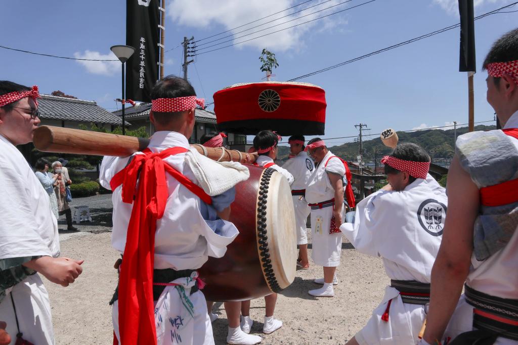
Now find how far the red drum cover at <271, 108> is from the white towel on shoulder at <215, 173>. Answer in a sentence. The 3D distance between the white towel on shoulder at <215, 173> and the red drum cover at <271, 108> comes to 7.6 ft.
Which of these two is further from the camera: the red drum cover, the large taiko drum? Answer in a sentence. Of the two, the red drum cover and the large taiko drum, the farther is the red drum cover.
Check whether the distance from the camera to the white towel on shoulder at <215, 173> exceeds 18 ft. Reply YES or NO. NO
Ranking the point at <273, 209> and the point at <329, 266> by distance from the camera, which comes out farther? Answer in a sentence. Of the two, the point at <273, 209> and the point at <329, 266>, the farther is the point at <329, 266>.
